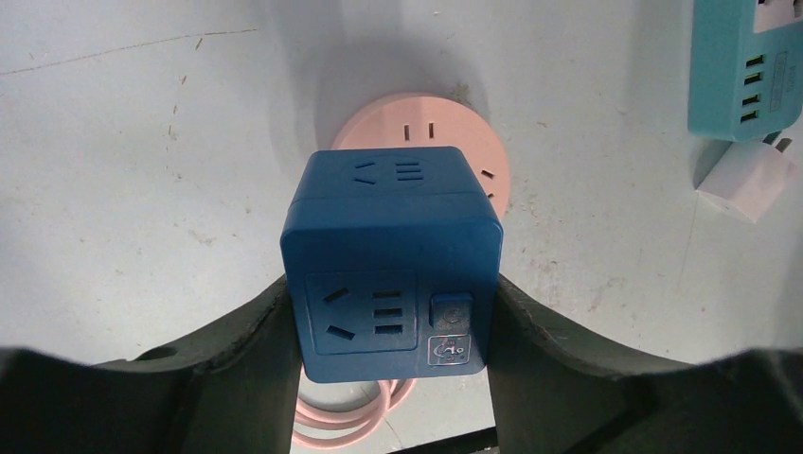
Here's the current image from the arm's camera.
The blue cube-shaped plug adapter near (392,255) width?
57 mm
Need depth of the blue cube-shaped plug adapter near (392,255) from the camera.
107 mm
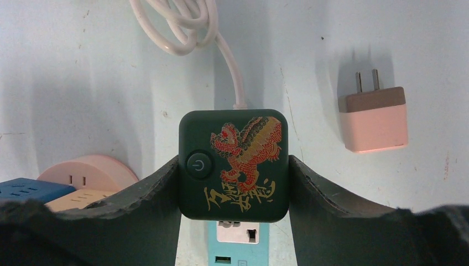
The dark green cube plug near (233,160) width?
54 mm
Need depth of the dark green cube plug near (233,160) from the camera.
116 mm
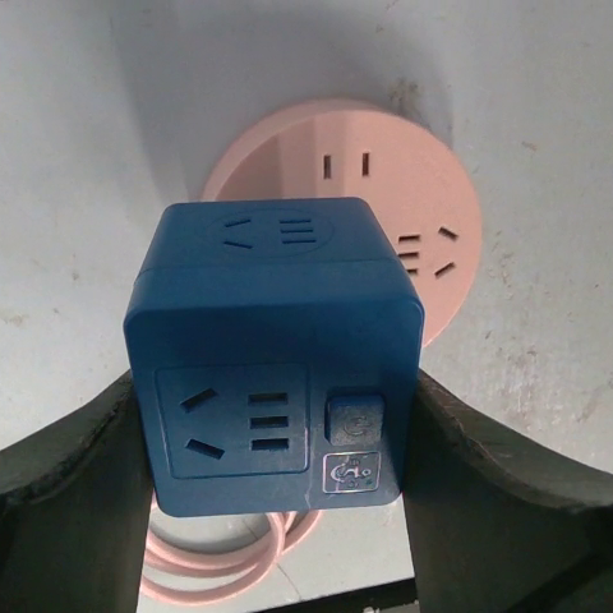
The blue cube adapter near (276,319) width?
57 mm
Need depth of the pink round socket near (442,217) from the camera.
190 mm
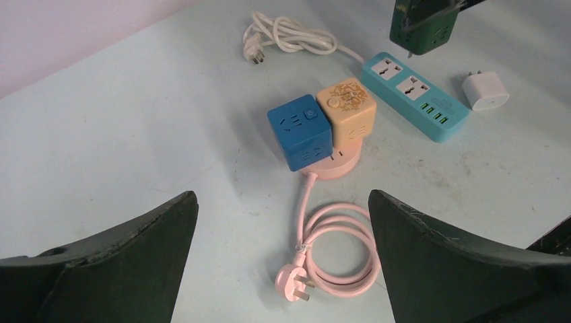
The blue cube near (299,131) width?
61 mm
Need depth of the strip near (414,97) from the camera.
391 mm
